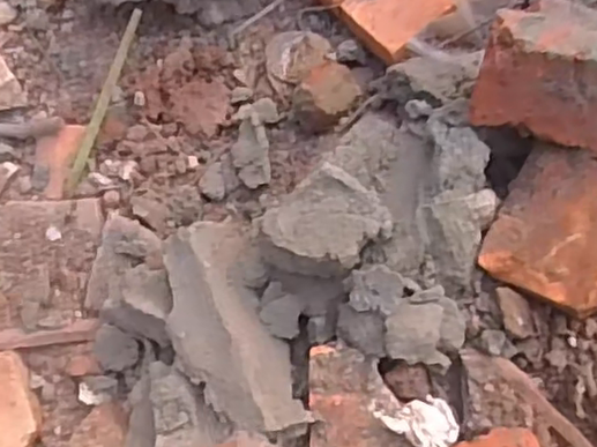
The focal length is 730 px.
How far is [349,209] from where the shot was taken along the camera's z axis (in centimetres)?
51.3

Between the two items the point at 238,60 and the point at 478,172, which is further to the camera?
the point at 238,60

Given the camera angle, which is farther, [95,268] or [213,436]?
[95,268]

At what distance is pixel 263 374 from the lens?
21.05 inches

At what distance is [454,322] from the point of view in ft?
1.756

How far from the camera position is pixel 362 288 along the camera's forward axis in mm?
518

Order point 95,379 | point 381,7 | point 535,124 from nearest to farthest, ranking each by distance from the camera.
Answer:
point 535,124 < point 95,379 < point 381,7

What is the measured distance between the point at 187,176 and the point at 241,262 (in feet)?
0.443

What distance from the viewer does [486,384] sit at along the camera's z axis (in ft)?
1.719

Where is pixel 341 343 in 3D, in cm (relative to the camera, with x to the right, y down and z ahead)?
(3.2, 8.9, 54.4)

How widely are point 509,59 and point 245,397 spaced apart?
29.5 cm

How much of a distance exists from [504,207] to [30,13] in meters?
0.486

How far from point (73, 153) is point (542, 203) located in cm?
42.5

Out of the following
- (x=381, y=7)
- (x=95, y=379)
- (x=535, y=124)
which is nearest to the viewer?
(x=535, y=124)

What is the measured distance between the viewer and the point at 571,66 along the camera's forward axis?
0.475m

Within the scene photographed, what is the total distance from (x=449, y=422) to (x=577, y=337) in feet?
0.360

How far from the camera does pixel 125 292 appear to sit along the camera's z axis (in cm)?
58.1

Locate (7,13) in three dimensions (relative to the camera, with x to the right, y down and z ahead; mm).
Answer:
(-278, -202, 715)

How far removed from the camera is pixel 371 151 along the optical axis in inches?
22.36

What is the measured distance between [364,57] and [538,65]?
0.241m

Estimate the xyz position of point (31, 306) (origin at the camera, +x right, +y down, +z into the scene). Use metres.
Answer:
(-0.230, 0.072, 0.646)

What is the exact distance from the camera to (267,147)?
0.653 metres
